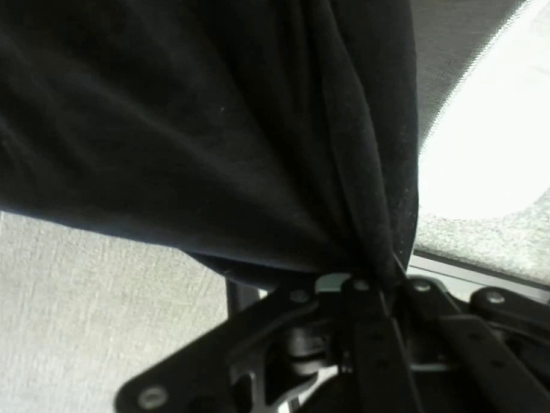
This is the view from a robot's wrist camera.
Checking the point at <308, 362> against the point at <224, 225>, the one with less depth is the point at <308, 362>.
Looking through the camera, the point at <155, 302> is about 148 cm away.
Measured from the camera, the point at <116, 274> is 140 cm away.
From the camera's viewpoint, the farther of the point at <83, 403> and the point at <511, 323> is the point at <83, 403>.
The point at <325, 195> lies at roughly 15 cm from the camera.
